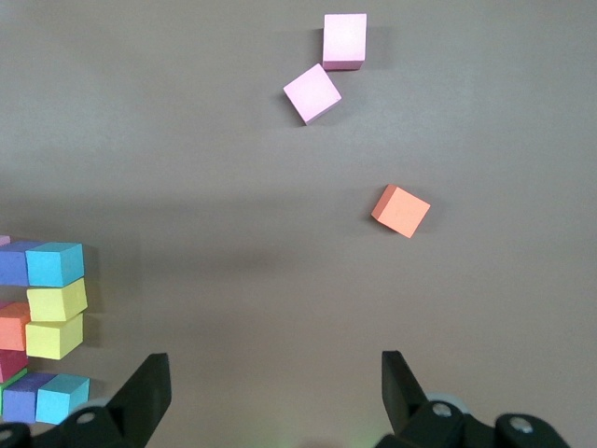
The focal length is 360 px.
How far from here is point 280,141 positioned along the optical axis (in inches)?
23.41

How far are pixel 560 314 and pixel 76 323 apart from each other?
0.865 meters

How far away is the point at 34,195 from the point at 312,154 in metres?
0.495

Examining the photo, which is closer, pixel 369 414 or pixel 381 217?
pixel 381 217

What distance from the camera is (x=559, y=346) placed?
638mm

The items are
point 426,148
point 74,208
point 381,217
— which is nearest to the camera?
point 381,217

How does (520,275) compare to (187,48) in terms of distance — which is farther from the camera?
(520,275)

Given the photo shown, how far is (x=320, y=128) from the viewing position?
0.588 meters

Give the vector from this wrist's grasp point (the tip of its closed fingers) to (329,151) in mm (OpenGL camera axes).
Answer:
(59, 181, -430)

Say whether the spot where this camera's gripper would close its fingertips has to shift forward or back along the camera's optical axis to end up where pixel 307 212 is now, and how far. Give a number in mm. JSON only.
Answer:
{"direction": "forward", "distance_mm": 451}

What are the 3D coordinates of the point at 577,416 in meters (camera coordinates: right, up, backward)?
(0.512, -0.353, -0.662)

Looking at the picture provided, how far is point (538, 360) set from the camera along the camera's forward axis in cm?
64.5

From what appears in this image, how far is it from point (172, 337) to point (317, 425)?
0.326 meters

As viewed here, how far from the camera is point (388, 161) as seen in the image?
0.592 metres

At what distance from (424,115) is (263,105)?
0.260 m

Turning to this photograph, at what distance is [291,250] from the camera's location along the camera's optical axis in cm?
62.9

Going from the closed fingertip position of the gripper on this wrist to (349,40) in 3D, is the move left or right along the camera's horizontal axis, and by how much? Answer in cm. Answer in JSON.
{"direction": "right", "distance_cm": 7.9}

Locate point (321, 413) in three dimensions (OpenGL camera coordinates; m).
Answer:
(0.040, -0.360, -0.689)

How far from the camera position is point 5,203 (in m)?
0.639

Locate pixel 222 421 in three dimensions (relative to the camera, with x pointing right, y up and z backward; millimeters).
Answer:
(-154, -384, -703)

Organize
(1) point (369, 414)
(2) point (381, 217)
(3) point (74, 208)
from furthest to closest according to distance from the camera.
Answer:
(1) point (369, 414), (3) point (74, 208), (2) point (381, 217)

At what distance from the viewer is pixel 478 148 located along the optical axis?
58.0cm

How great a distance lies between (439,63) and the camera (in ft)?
1.834

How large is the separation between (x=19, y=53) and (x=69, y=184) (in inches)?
8.70

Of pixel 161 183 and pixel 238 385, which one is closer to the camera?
pixel 161 183

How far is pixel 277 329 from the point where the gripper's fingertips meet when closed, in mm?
514

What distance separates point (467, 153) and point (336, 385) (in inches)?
18.69
